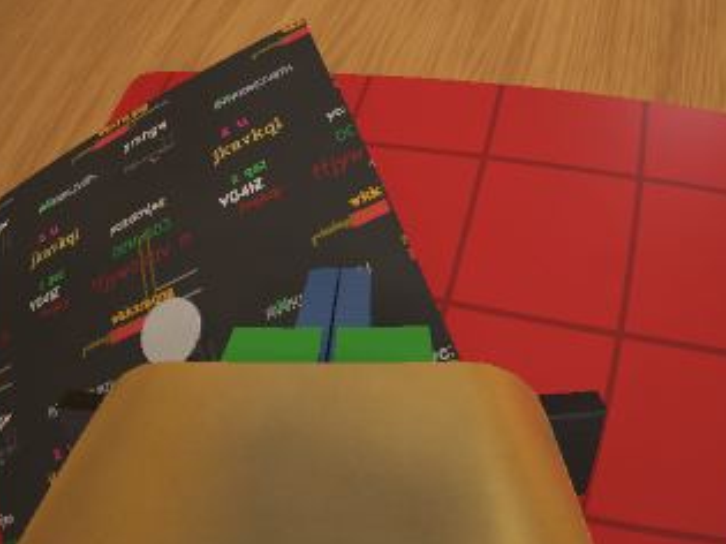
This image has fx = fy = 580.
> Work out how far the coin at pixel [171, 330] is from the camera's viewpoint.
15.9 centimeters
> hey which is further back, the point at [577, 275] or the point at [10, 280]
the point at [10, 280]
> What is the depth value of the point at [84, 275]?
18.1 centimeters
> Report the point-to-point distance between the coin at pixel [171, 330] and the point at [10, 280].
8.9 centimeters
